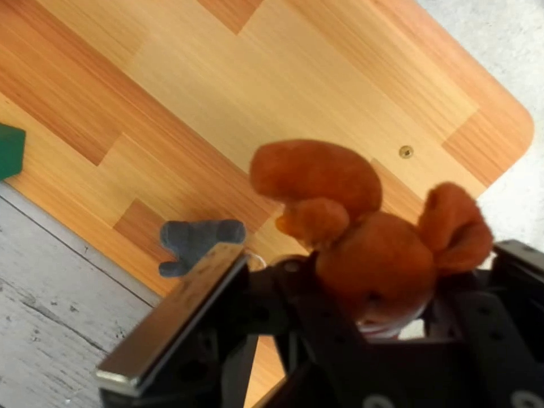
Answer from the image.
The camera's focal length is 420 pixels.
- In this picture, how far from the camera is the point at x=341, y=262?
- 12.2 centimetres
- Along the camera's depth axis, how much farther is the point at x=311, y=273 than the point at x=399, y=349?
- 3.6 centimetres
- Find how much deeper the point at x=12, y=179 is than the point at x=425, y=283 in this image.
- 17.9 centimetres
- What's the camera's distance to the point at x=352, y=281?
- 11.4 centimetres
